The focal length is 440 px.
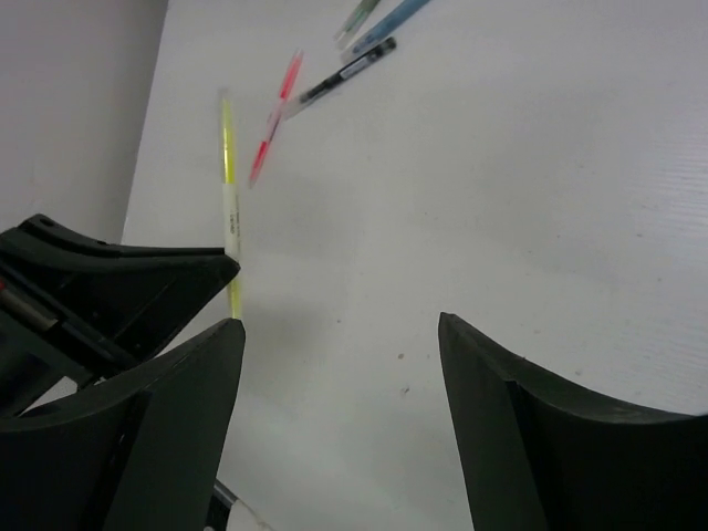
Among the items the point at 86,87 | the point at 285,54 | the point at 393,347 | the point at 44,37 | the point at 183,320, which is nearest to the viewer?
the point at 183,320

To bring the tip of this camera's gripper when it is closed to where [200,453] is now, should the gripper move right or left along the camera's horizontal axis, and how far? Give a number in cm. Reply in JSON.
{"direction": "left", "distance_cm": 3.4}

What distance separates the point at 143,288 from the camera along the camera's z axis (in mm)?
246

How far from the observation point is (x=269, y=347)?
447mm

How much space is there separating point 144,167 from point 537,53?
0.562 metres

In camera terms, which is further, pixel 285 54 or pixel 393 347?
pixel 285 54

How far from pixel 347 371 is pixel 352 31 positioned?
1.033ft

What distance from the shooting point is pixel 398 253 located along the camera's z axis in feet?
1.180

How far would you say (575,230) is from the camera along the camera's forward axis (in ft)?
0.915

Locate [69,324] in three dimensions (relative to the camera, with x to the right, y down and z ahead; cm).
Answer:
(-15.1, 2.9, 22.7)

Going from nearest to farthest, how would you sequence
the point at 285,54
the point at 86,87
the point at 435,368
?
1. the point at 435,368
2. the point at 285,54
3. the point at 86,87

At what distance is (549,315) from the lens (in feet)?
0.934

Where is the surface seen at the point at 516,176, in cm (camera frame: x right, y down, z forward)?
(11.2, -6.5, 30.6)

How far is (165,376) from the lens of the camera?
9.3 centimetres

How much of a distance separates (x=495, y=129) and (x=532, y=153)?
0.114 ft

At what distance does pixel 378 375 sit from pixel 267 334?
14.3 centimetres

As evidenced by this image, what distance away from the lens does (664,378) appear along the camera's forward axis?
244 mm

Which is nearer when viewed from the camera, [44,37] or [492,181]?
[492,181]

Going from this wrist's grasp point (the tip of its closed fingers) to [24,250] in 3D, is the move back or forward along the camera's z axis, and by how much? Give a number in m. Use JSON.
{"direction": "forward", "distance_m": 0.072}

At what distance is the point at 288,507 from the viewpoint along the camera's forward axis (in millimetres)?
412

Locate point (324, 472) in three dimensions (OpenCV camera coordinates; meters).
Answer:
(-0.028, 0.182, 0.388)

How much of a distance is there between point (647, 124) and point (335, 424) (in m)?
0.321

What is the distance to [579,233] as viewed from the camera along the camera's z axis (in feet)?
0.911

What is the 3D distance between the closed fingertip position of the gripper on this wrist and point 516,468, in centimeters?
7.9

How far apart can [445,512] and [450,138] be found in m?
0.280

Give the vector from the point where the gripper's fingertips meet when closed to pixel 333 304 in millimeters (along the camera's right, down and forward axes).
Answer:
(-15, 14, 250)
